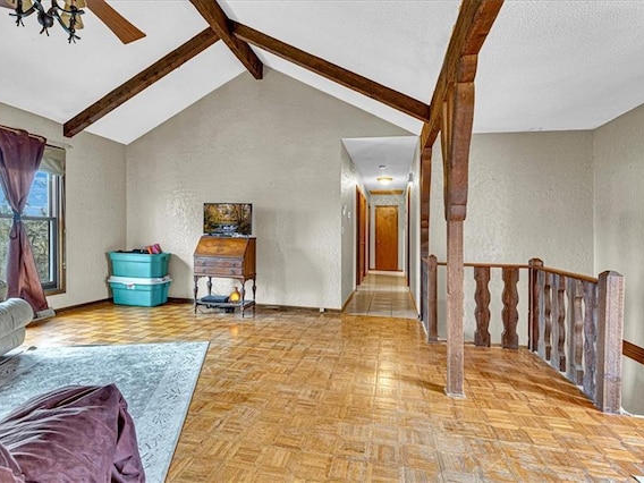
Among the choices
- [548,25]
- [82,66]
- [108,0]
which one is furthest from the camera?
[82,66]

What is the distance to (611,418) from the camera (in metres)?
2.22

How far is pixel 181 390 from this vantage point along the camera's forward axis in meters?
2.55

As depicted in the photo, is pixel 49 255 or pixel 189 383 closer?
pixel 189 383

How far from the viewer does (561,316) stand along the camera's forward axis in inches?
119

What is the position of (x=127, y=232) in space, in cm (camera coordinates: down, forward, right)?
(-14, 596, -323)

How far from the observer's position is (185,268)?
5696 mm

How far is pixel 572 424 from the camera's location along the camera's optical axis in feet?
7.08

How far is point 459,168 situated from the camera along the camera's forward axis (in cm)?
256

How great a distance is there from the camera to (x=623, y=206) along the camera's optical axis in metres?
3.70

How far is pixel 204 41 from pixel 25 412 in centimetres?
451

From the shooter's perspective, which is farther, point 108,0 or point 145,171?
point 145,171

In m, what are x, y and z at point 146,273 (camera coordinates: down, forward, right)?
(0.48, 5.35, -2.61)

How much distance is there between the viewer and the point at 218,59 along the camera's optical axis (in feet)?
16.1

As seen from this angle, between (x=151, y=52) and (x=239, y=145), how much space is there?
1600 millimetres

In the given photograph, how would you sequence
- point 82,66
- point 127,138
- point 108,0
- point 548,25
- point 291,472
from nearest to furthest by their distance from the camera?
1. point 291,472
2. point 548,25
3. point 108,0
4. point 82,66
5. point 127,138

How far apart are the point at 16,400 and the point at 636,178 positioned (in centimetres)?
547

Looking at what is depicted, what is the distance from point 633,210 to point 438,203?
6.20 ft

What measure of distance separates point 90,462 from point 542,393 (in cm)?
277

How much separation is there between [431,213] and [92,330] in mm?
4311

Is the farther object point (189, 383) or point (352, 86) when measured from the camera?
point (352, 86)

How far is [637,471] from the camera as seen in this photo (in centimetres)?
174

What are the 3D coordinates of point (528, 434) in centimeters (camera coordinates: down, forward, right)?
(109, 205, 117)
